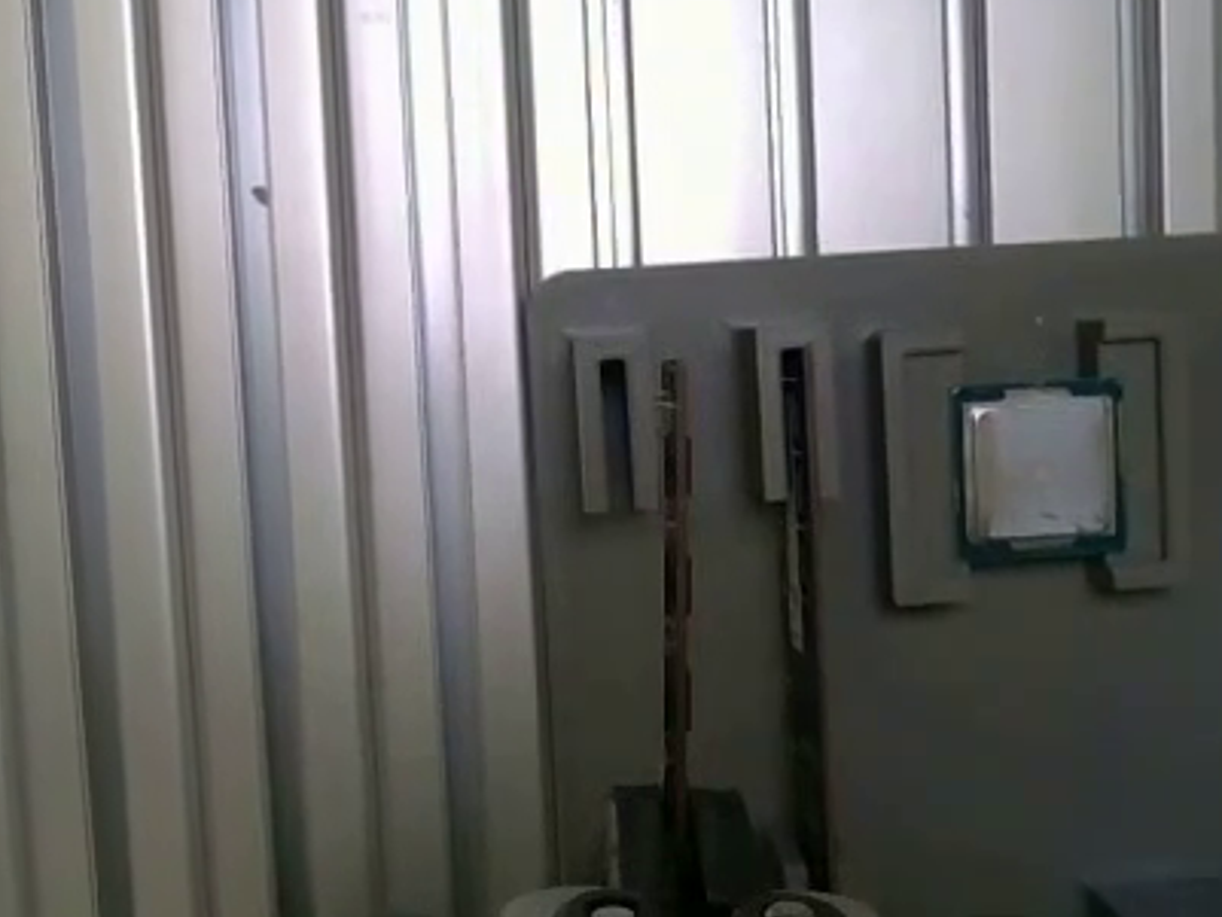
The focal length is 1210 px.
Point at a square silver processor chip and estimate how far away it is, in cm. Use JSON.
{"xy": [1043, 455], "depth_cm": 24.5}
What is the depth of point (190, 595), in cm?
26.1
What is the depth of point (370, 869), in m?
0.266
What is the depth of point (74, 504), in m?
0.259
